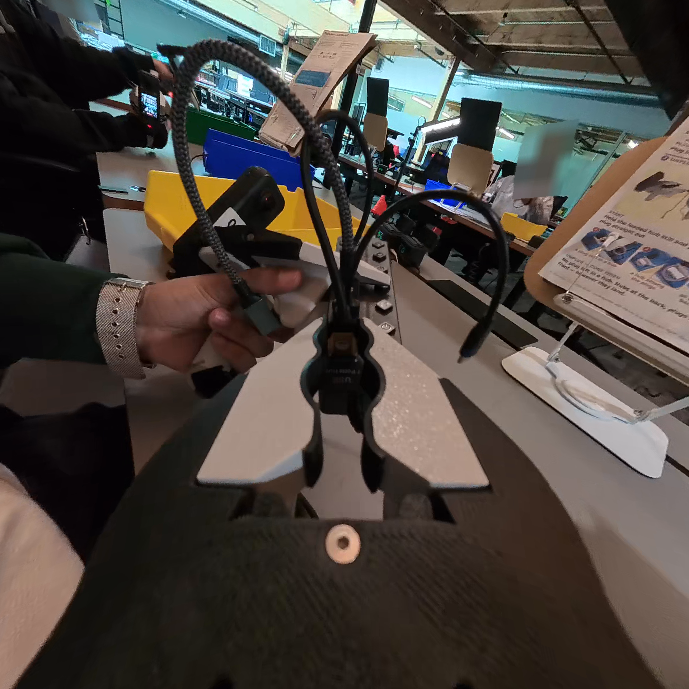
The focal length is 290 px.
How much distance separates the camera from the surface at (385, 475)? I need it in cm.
approx. 7.2 centimeters

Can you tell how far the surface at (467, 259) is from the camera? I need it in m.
approx. 2.251 meters

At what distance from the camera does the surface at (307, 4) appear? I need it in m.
approx. 4.844 meters

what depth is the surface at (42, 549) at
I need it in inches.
approx. 6.7 inches

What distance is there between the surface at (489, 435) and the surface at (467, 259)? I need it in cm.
approx. 246.2 centimeters

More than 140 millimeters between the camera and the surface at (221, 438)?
no

